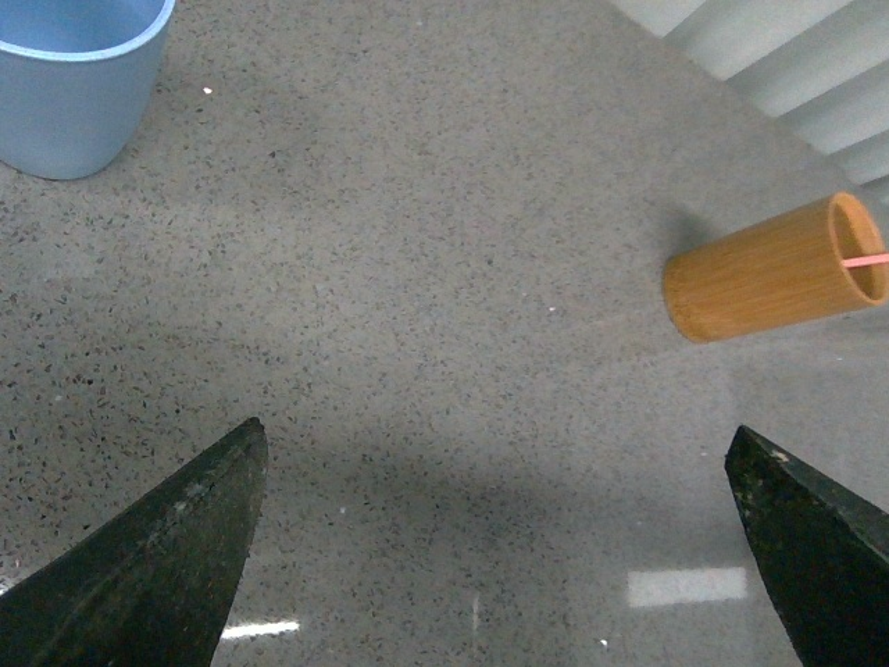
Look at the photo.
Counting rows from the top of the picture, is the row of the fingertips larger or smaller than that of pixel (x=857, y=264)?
Larger.
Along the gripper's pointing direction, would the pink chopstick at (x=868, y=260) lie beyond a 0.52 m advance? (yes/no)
No.
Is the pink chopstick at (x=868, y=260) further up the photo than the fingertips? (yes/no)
Yes.
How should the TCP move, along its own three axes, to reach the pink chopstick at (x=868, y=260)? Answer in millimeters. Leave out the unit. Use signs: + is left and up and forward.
-281, -73, 274
